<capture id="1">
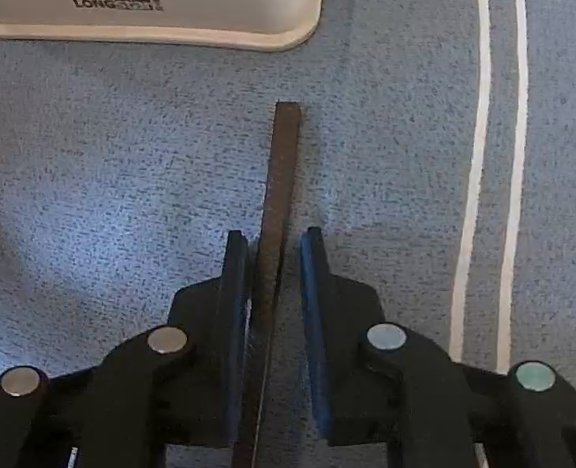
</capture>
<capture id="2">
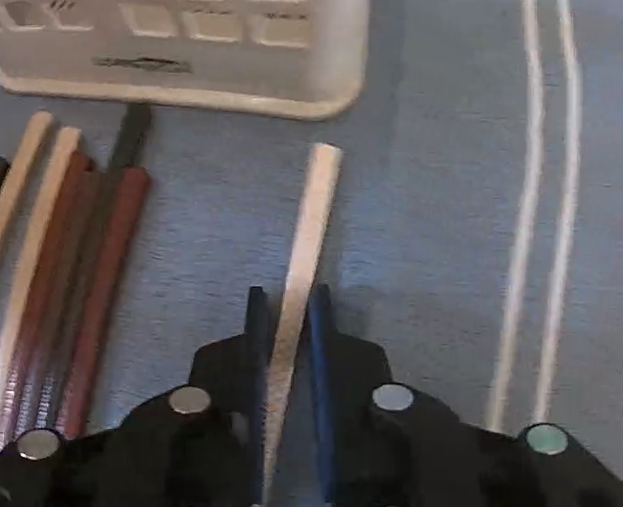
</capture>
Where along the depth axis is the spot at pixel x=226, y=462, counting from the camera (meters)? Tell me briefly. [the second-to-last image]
0.116 m.
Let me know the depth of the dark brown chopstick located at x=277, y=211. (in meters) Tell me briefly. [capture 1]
Around 0.131 m.
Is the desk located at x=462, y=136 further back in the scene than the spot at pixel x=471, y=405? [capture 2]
Yes
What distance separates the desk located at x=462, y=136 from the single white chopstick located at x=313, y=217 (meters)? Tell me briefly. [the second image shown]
Straight line: 0.055 m.
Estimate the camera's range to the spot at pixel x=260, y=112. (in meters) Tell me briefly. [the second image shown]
Depth: 0.151 m.
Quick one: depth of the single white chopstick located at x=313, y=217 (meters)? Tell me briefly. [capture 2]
Its depth is about 0.137 m.
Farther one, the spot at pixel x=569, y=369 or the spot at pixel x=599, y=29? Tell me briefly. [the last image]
My answer is the spot at pixel x=599, y=29.
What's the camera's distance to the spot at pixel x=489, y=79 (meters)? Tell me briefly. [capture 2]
It's about 0.153 m away.
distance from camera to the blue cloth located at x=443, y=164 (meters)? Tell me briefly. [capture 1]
Its depth is about 0.133 m.
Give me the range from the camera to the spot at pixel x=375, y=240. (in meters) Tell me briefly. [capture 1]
It's roughly 0.129 m from the lens.
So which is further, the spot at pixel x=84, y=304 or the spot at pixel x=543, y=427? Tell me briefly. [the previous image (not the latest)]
The spot at pixel x=84, y=304 is further away.
